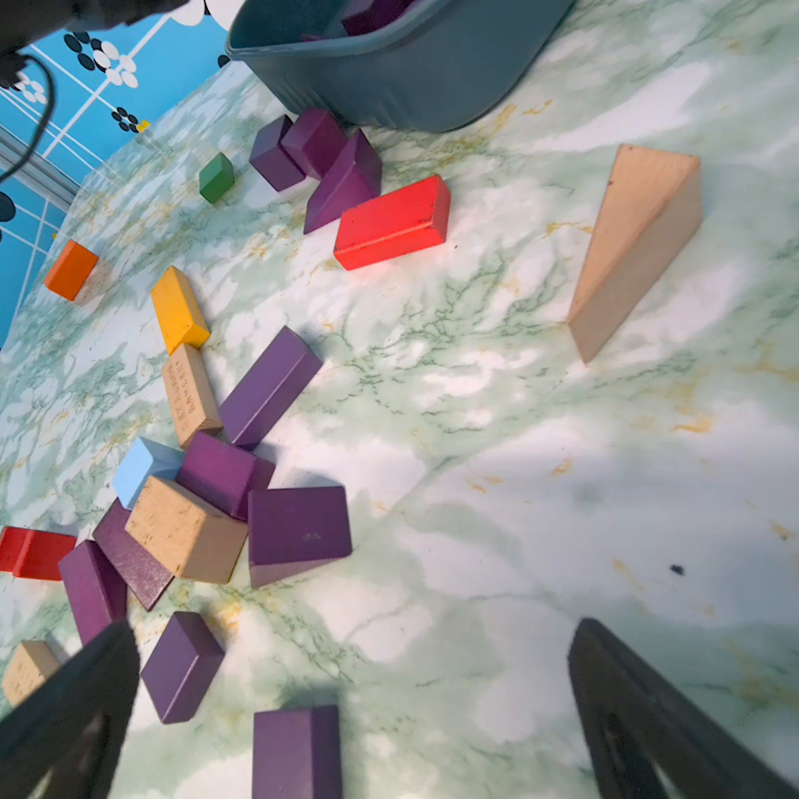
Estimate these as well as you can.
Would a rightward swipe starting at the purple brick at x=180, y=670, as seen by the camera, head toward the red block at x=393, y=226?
yes

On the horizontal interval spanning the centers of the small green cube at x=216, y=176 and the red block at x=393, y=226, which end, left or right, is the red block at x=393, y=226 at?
right

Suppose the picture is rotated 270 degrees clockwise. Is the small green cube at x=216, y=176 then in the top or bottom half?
bottom

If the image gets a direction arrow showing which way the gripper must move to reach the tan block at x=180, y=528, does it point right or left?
left

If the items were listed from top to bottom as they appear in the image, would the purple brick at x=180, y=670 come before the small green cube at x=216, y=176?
no

